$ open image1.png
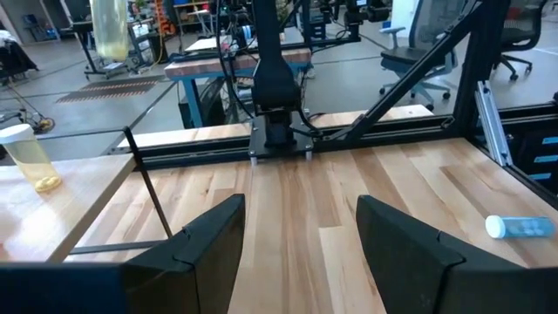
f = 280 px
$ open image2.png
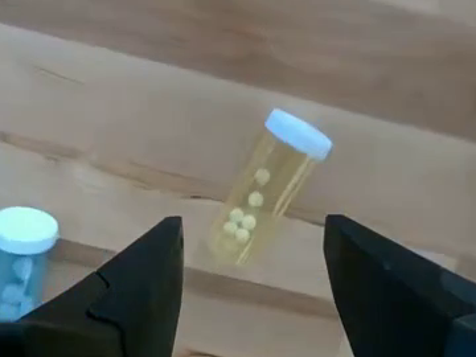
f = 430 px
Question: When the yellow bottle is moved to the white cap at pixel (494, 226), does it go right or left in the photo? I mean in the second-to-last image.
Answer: right

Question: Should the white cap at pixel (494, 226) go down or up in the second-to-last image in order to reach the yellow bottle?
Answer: up

